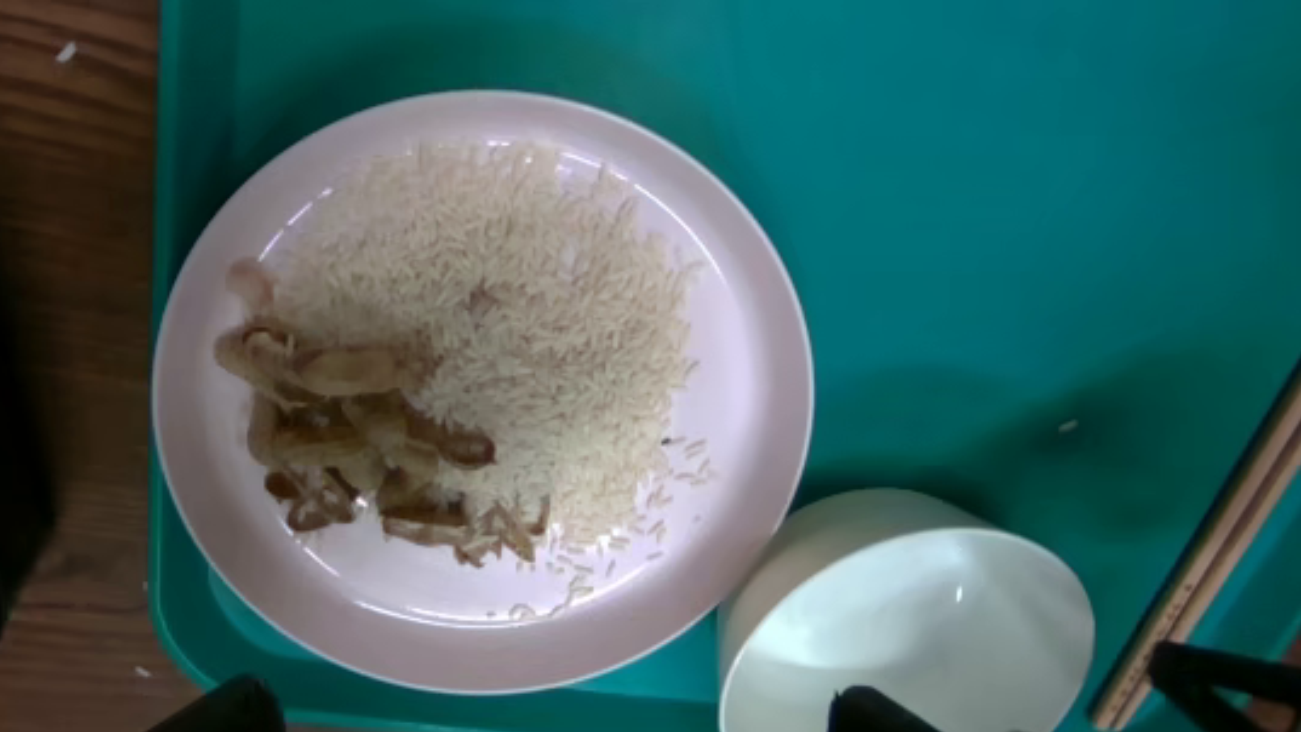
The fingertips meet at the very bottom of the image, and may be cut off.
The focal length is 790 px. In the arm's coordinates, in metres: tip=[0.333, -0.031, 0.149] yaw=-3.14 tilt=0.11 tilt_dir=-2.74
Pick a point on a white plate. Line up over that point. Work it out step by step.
White plate: pixel (434, 626)
Going straight down, the gripper lands at: (505, 365)
Error right in the picture ≈ -0.024 m
Error up in the picture ≈ -0.095 m
Picture right, in the arm's axes = (cos(yaw), sin(yaw)) = (cos(-3.14), sin(-3.14)) = (-1.000, -0.002)
Picture up, in the arm's axes = (-sin(yaw), cos(yaw)) = (0.002, -1.000)
Move = error right × picture right + error up × picture up = -0.024 × (-1.000, -0.002) + (-0.095) × (0.002, -1.000) = (0.024, 0.095) m
New position = tip + move = (0.333, -0.031) + (0.024, 0.095) = (0.357, 0.064) m
Length of the move = √(0.024² + 0.095²) = 0.098 m
Lined up to begin with (within 0.02 m)? 0.098 ≥ 0.02, so no
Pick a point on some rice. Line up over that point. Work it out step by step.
Rice: pixel (466, 258)
Going straight down, the gripper lands at: (505, 365)
Error right in the picture ≈ -0.010 m
Error up in the picture ≈ 0.029 m
Picture right, in the arm's axes = (cos(yaw), sin(yaw)) = (cos(-3.14), sin(-3.14)) = (-1.000, -0.002)
Picture up, in the arm's axes = (-sin(yaw), cos(yaw)) = (0.002, -1.000)
Move = error right × picture right + error up × picture up = -0.010 × (-1.000, -0.002) + 0.029 × (0.002, -1.000) = (0.010, -0.029) m
New position = tip + move = (0.333, -0.031) + (0.010, -0.029) = (0.343, -0.060) m
Length of the move = √(0.010² + (-0.029)²) = 0.031 m
Lined up to begin with (within 0.02 m)? 0.031 ≥ 0.02, so no
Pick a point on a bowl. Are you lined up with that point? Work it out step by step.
Bowl: pixel (907, 602)
Going straight down, the gripper lands at: (505, 365)
Error right in the picture ≈ 0.145 m
Error up in the picture ≈ -0.098 m
Picture right, in the arm's axes = (cos(yaw), sin(yaw)) = (cos(-3.14), sin(-3.14)) = (-1.000, -0.002)
Picture up, in the arm's axes = (-sin(yaw), cos(yaw)) = (0.002, -1.000)
Move = error right × picture right + error up × picture up = 0.145 × (-1.000, -0.002) + (-0.098) × (0.002, -1.000) = (-0.145, 0.098) m
New position = tip + move = (0.333, -0.031) + (-0.145, 0.098) = (0.188, 0.067) m
Length of the move = √((-0.145)² + 0.098²) = 0.175 m
Lined up (within 0.02 m)? 0.175 ≥ 0.02, so no
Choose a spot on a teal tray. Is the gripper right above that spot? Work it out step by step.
Teal tray: pixel (1026, 173)
Going straight down, the gripper lands at: (505, 365)
Error right in the picture ≈ 0.153 m
Error up in the picture ≈ 0.051 m
Picture right, in the arm's axes = (cos(yaw), sin(yaw)) = (cos(-3.14), sin(-3.14)) = (-1.000, -0.002)
Picture up, in the arm's axes = (-sin(yaw), cos(yaw)) = (0.002, -1.000)
Move = error right × picture right + error up × picture up = 0.153 × (-1.000, -0.002) + 0.051 × (0.002, -1.000) = (-0.153, -0.051) m
New position = tip + move = (0.333, -0.031) + (-0.153, -0.051) = (0.180, -0.082) m
Length of the move = √((-0.153)² + (-0.051)²) = 0.161 m
Lined up (within 0.02 m)? 0.161 ≥ 0.02, so no
